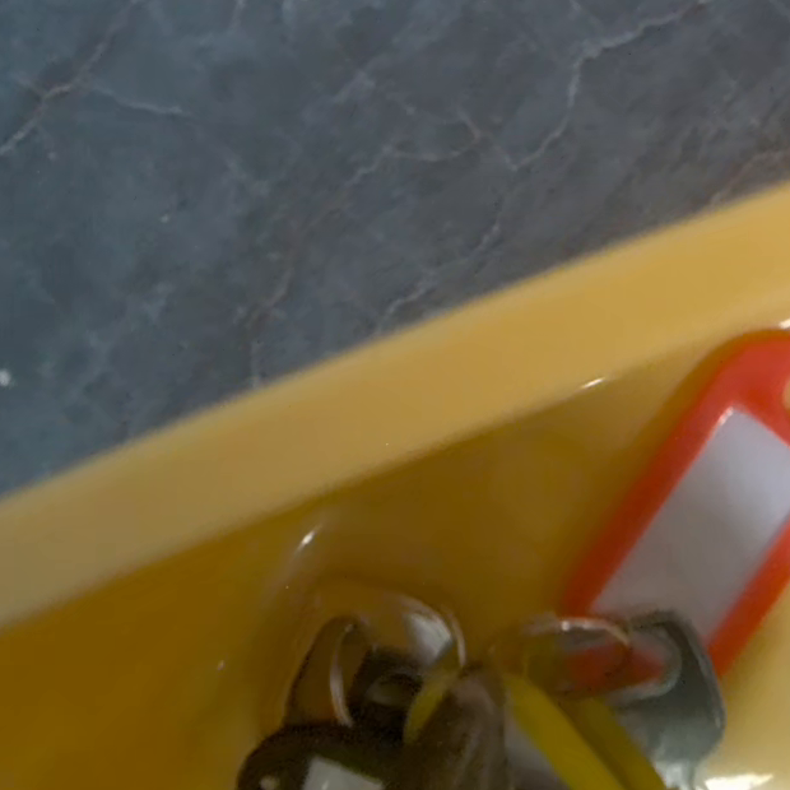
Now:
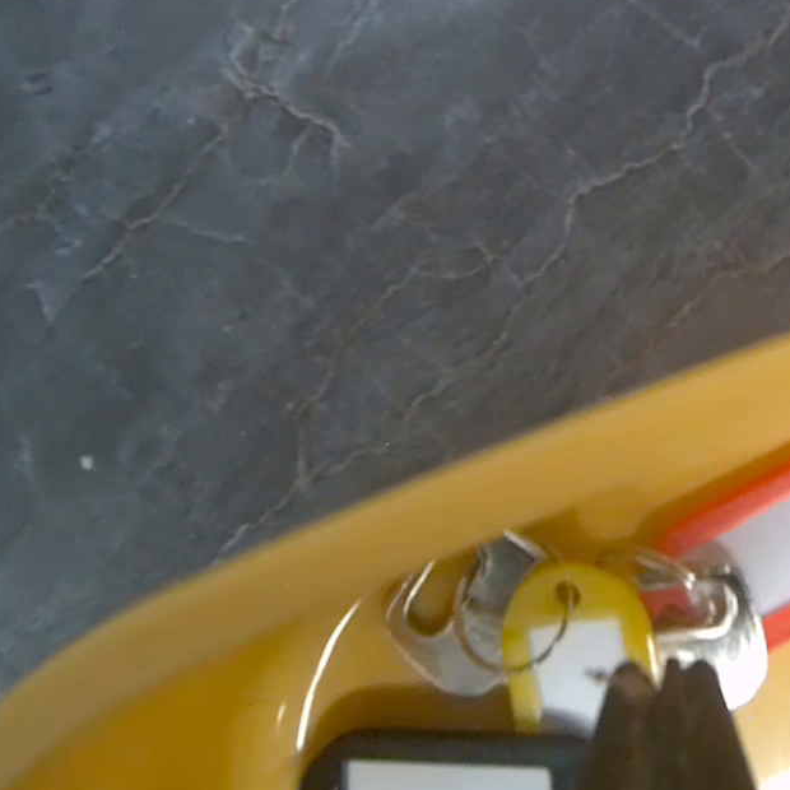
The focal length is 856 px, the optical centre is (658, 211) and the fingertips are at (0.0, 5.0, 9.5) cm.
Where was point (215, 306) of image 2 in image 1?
[150, 192]
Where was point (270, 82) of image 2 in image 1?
out of view
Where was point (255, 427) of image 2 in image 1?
[200, 337]
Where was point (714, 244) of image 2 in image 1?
[749, 119]
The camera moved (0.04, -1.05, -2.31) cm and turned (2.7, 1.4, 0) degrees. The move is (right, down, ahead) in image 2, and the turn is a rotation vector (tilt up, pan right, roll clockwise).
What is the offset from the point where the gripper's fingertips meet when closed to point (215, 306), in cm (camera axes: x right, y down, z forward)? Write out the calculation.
Match in image 1: (150, 192)
Lens distortion: small
With the camera's turn undone = (150, 192) rotated by (-2.7, -1.4, 0) degrees = (121, 232)
Parallax in x = 121 - 215 = -94 px
Pixels from centre = 121 - 658 = -537 px
Depth = (focal length · move right - pixels from centre · move ahead) / parallax = (856 · 0.04 - (-537) · (-2.31)) / (-94) = (34.24 - 1240.47) / (-94) = -1206.23 / (-94) = 12.8 cm
Right of the camera = (x - centre x) · depth / focal length = (215 - 658) · 12.8 / 856 = -6.6 cm
Down from the camera = (y - centre y) · depth / focal length = (306 - 211) · 12.8 / 856 = 1.4 cm
From the fingertips = (right, down, depth) - fingertips = (-6.6, 1.4, 12.8) - (0.0, 5.0, 9.5) = (-6.6, -3.6, 3.3) cm
Between the fingers? no
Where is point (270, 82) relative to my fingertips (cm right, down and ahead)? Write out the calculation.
Match in image 1: out of view, so can't triangulate
Depth by eye ≈ 12.8 cm
Right of the camera = (x - centre x) · depth / focal length = (270 - 658) · 12.8 / 856 = -5.8 cm
Down from the camera = (y - centre y) · depth / focal length = (82 - 211) · 12.8 / 856 = -1.9 cm
From the fingertips = (right, down, depth) - fingertips = (-5.8, -1.9, 12.8) - (0.0, 5.0, 9.5) = (-5.8, -6.9, 3.3) cm
Between the fingers? no
